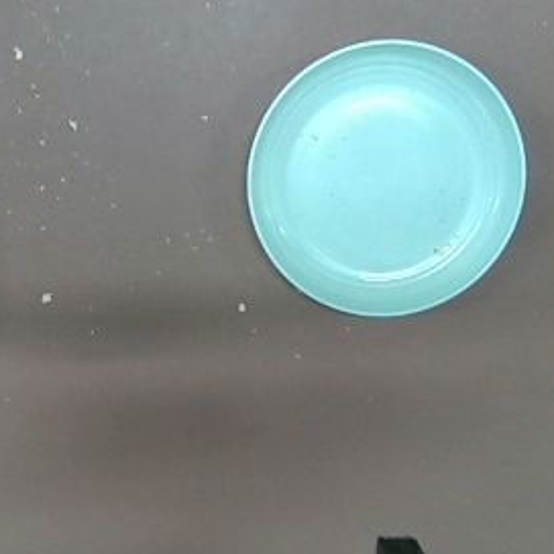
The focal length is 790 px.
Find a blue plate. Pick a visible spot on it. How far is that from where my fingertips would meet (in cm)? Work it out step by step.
Where the fingertips would meet: pixel (146, 553), depth ≈ 16.4 cm
Blue plate: pixel (385, 163), depth ≈ 57.8 cm
Ahead = object depth - fingertip depth = 57.8 - 16.4 = 41.4 cm
Right of the fingertips ≈ 14.9 cm
Down from the fingertips ≈ -12.9 cm
Total distance = √(ahead² + right² + down²) = √(41.4² + 14.9² + (-12.9)²) = 45.9 cm
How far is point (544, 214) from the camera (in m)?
0.587
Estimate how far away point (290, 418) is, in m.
0.623
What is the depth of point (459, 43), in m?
0.568
